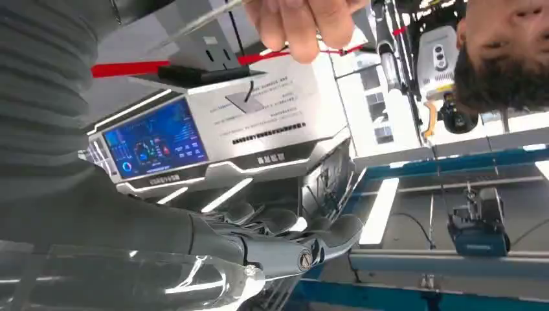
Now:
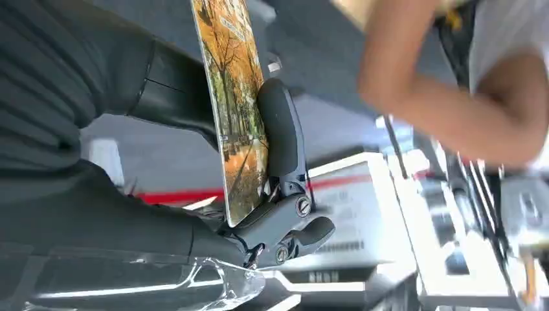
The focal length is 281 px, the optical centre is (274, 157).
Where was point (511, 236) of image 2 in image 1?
[422, 86]
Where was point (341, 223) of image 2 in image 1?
[283, 106]
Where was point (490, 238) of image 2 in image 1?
[407, 91]
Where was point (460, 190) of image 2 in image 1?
[386, 48]
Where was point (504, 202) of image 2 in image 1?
[420, 54]
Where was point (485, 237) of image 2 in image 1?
[403, 93]
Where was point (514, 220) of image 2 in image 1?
[426, 71]
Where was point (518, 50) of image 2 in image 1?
out of view
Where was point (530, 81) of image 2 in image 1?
out of view
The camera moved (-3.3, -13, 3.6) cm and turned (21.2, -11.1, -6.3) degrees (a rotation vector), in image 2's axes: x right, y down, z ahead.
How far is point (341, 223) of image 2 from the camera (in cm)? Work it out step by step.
In image 1: (283, 106)
Lens distortion: small
Without the rotation = (283, 106) rotated by (-21.2, 11.1, 6.3) degrees = (339, 216)
Disparity in y = 216 - 223 = -7 px, too small to triangulate
Depth ~ 547.0 cm
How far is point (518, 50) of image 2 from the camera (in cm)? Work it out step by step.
In image 1: out of view, so can't triangulate
Depth ~ 51.1 cm
